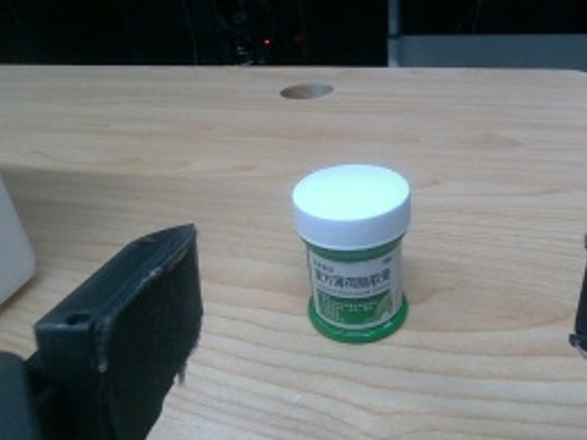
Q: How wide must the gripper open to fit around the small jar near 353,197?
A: 3.2 cm.
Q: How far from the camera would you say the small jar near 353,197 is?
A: 16.5 cm.
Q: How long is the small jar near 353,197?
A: 6.5 cm.
